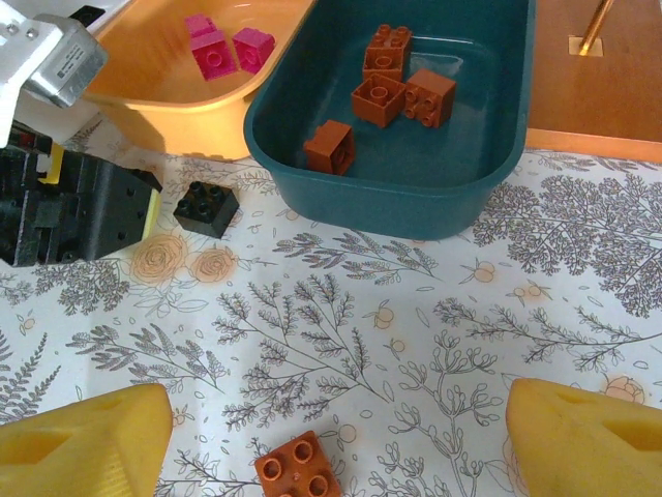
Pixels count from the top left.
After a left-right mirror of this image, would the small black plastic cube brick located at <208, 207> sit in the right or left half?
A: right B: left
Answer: A
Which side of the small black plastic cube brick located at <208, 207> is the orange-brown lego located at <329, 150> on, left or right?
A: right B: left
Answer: A
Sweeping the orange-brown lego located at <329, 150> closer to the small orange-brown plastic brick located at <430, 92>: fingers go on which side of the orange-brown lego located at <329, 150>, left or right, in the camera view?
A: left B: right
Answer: A
